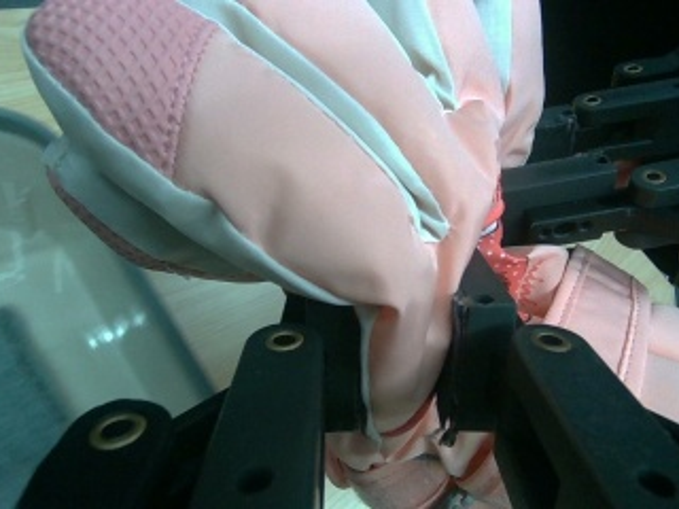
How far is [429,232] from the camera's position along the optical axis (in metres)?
0.082

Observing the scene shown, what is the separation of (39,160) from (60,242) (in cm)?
6.7

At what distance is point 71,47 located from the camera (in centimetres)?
6.2

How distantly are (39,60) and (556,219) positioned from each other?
0.316ft

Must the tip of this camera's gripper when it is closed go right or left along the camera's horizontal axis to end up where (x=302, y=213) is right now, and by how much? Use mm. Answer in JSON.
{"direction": "left", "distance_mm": 17}

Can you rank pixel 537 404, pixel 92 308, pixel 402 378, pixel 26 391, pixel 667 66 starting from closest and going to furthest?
pixel 537 404, pixel 402 378, pixel 667 66, pixel 26 391, pixel 92 308

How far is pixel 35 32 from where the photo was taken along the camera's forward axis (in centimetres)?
6.3

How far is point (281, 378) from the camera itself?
0.209 feet

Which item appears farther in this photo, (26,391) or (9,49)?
(9,49)

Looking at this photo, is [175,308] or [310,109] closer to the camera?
[310,109]

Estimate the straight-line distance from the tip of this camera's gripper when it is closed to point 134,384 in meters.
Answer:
0.197

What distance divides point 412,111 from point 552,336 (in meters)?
0.043

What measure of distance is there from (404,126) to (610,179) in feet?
0.166

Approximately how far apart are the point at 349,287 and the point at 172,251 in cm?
3.1

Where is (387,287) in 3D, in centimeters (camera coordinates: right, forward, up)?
(0.8, 7.5, -0.5)

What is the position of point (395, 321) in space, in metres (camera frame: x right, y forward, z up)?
(0.010, 0.079, -0.011)

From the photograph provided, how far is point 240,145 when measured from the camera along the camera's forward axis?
0.065 meters

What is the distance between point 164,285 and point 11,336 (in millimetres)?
81

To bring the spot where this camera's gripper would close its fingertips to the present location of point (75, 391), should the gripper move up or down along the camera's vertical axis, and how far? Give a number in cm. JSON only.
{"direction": "down", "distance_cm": 6.3}

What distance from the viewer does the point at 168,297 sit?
0.931 feet

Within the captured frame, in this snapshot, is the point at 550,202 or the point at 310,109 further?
the point at 550,202

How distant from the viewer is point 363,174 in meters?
0.072

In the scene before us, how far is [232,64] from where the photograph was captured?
6.4cm

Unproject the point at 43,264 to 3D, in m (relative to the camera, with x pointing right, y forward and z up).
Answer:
(-0.169, 0.265, -0.005)

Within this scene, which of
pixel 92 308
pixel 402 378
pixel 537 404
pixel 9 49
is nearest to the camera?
pixel 537 404

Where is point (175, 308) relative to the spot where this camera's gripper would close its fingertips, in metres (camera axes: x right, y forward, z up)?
(-0.112, 0.169, -0.025)

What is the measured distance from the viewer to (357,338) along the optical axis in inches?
3.28
